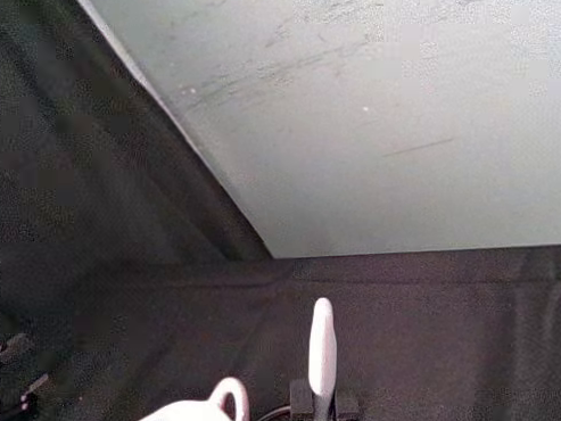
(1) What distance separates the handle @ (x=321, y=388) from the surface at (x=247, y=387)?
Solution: 30.0 centimeters
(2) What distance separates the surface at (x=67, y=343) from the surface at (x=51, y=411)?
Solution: 15.3 centimeters
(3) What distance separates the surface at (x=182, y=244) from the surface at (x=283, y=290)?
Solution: 56.3 centimeters
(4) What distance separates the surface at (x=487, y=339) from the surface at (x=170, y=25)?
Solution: 71.7 centimeters
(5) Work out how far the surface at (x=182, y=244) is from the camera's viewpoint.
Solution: 102.0 centimeters
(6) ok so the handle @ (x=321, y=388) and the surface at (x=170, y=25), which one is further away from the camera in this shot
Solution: the surface at (x=170, y=25)
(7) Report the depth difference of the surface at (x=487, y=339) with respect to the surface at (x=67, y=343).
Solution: -38.5 centimeters
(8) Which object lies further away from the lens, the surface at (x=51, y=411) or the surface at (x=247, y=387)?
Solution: the surface at (x=51, y=411)
